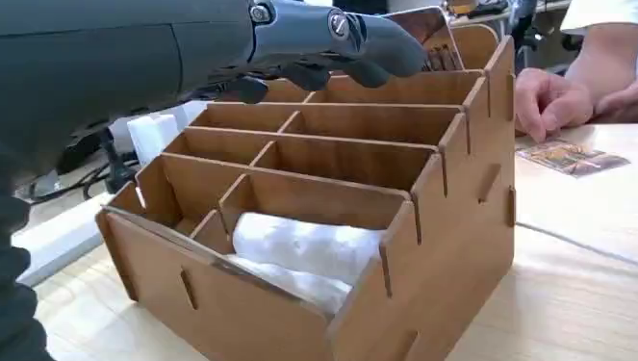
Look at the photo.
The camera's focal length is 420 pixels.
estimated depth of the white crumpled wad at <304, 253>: 181 mm.
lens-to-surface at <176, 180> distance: 284 mm.
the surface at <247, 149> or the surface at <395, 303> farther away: The surface at <247, 149>.
